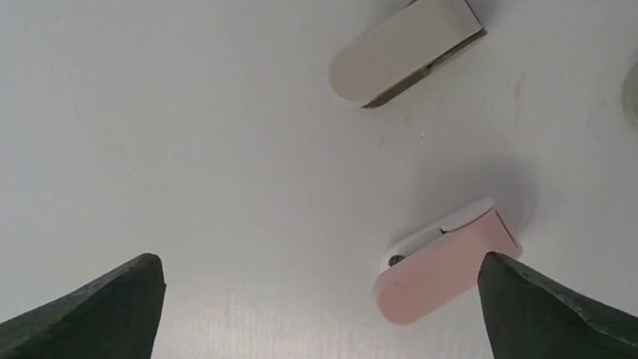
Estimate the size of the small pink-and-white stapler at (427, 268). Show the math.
Actual size ≈ 6.2 cm
Edges: (376, 299), (504, 224)
Size in the image = √((504 - 376)² + (299 - 224)²) = 148 px
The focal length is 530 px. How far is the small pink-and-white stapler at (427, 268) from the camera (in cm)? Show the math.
Depth = focal length · actual size / size in the image = 530 · 6.2 / 148 = 22.2 cm
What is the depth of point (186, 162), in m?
0.288
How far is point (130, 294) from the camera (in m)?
0.123
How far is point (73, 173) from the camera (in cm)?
31.5
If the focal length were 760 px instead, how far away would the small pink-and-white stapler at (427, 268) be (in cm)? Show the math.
Depth = focal length · actual size / size in the image = 760 · 6.2 / 148 = 31.8 cm
